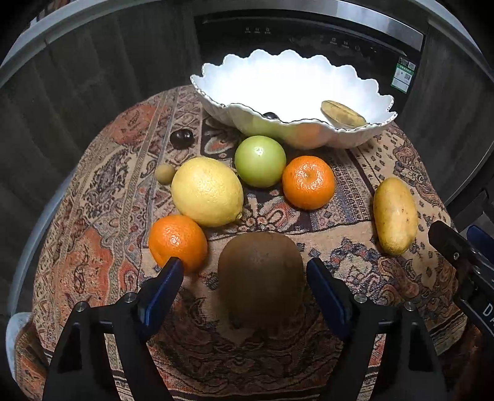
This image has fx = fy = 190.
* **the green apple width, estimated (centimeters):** 4
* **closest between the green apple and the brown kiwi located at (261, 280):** brown kiwi
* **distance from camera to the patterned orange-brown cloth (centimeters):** 15
